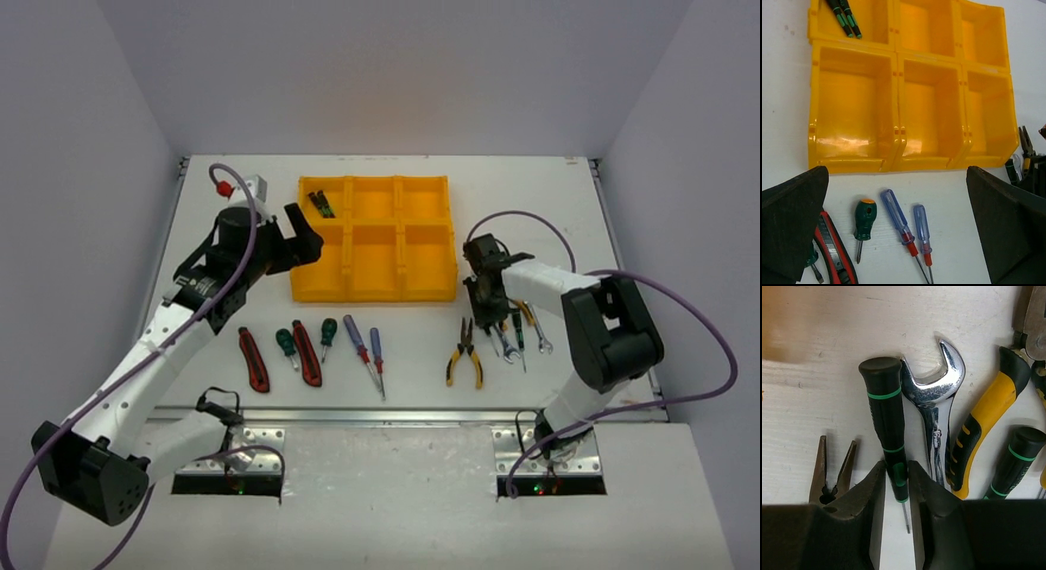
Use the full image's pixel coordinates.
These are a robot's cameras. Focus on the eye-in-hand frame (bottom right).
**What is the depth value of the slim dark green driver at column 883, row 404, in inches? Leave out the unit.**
4.3

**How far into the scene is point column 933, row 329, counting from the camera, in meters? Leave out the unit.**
0.107

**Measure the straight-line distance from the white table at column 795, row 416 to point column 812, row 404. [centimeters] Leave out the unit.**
1.2

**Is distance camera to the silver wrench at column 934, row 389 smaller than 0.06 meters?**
No

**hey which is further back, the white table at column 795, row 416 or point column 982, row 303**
white table at column 795, row 416

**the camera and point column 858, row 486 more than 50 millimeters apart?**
Yes

